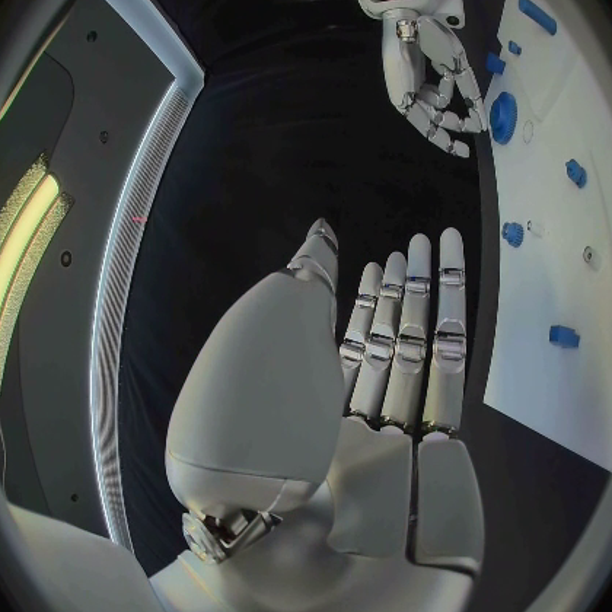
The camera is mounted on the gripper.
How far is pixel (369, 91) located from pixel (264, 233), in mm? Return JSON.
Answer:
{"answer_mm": 679}
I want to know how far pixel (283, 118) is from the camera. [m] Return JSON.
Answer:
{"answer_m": 0.753}
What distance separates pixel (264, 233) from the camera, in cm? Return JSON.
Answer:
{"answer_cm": 69.2}
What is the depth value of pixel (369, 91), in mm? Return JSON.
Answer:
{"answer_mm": 626}
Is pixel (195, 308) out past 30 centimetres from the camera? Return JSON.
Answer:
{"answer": true}
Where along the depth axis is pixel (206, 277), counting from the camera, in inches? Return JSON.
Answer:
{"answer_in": 30.1}
